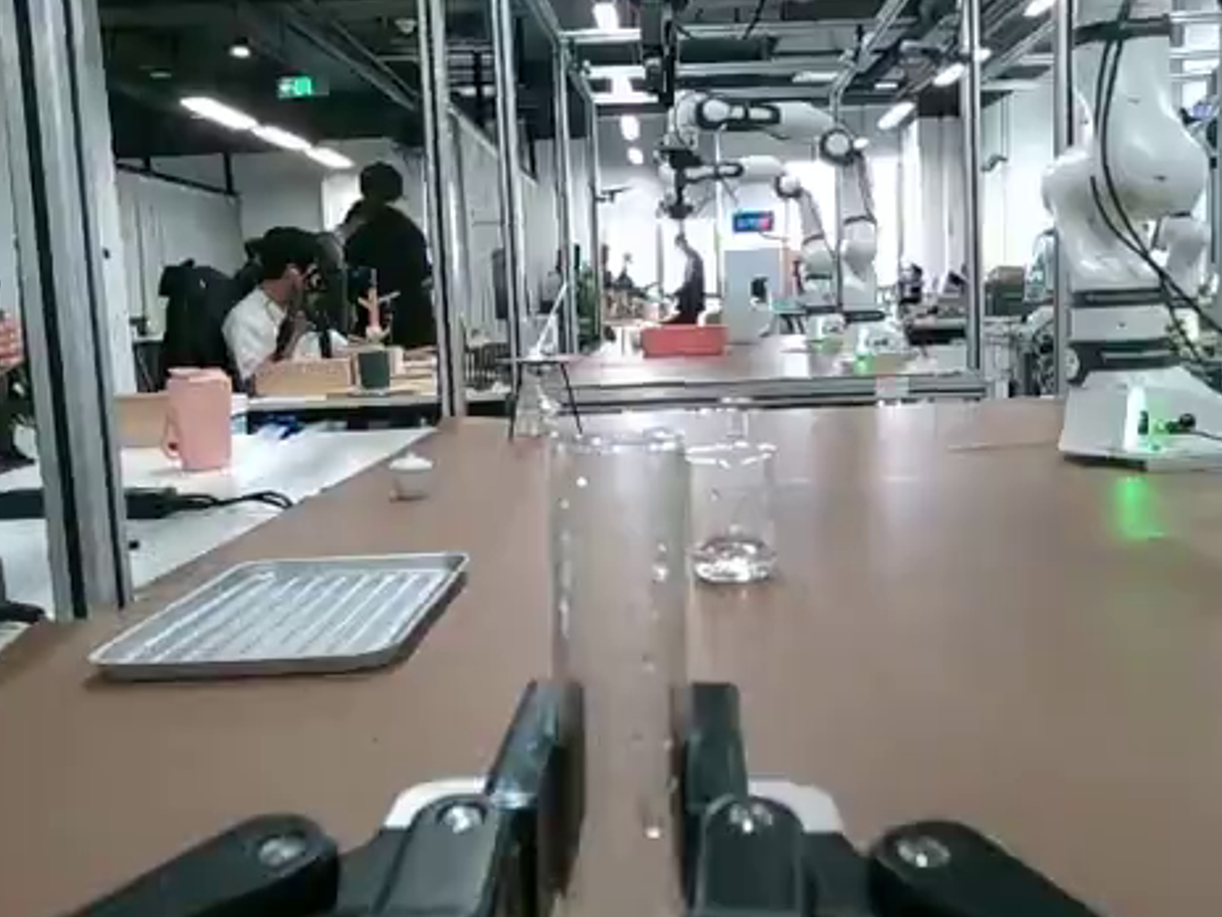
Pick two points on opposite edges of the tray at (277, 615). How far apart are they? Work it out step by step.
Actual span ≈ 20.5 cm
Opposite edges: (139, 624), (441, 609)
Span in the image = √((441 - 139)² + (624 - 609)²) = 302 px
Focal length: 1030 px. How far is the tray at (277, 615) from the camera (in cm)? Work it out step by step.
Distance from the camera = focal length · actual span / span in the image = 1030 · 20.5 / 302 = 69.9 cm
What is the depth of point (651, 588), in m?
0.132
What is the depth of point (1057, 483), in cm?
110.8
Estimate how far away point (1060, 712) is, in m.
0.525
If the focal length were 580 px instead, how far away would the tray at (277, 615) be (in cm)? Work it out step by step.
Distance from the camera = focal length · actual span / span in the image = 580 · 20.5 / 302 = 39.4 cm
